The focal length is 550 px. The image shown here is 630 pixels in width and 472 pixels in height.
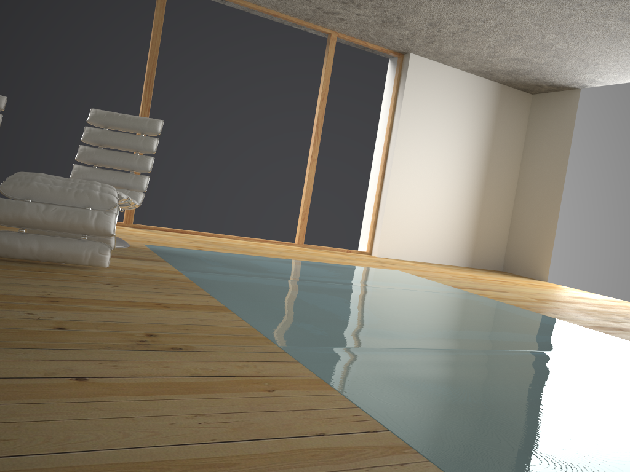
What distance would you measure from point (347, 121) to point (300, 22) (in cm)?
120

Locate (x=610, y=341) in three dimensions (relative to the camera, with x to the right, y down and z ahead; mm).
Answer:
(1693, 700, 3130)

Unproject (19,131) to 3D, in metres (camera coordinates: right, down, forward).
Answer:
(-2.60, -0.78, 4.79)

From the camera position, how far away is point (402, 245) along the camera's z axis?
6.67 m

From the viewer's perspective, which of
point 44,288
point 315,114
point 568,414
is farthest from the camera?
point 315,114

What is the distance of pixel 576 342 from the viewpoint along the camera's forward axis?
115 inches

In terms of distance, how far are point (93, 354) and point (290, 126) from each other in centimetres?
469

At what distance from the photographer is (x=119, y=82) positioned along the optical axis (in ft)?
16.8

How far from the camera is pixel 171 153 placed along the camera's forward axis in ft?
17.8

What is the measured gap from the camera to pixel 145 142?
4.14 meters

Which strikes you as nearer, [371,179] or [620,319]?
[620,319]

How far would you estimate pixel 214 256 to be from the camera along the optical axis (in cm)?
409

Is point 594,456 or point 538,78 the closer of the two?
point 594,456

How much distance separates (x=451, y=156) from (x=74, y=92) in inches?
172

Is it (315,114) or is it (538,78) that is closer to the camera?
(315,114)

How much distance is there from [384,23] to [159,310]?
14.3ft

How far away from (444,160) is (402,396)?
5.57m

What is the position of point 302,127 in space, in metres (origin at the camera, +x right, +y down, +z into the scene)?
(-0.14, -1.02, 6.05)

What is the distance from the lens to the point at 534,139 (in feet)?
24.0

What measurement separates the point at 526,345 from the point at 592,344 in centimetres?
56

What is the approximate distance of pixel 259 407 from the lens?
1.34 meters

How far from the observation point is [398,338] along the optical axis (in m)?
2.32

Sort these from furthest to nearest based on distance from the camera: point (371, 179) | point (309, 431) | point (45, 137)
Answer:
point (371, 179) → point (45, 137) → point (309, 431)
